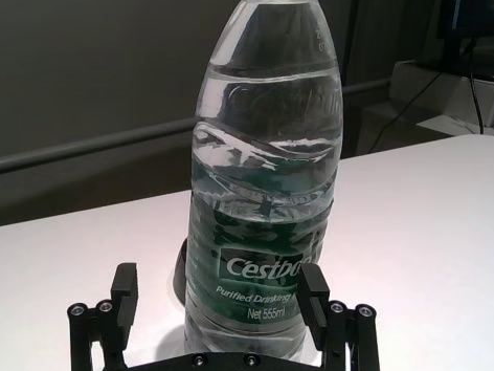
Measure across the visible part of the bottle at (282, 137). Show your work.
Actual size ≈ 5.8 cm
Endpoints: (194, 126), (341, 145)
Apparent size = √((341 - 194)² + (145 - 126)²) = 148 px
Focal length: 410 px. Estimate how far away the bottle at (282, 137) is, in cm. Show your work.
Distance = focal length · actual size / apparent size = 410 · 5.8 / 148 = 16.1 cm
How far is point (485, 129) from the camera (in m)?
0.904
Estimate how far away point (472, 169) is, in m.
0.515
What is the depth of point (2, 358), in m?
0.236
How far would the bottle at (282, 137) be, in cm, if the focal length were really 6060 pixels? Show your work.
Distance = focal length · actual size / apparent size = 6060 · 5.8 / 148 = 237.5 cm
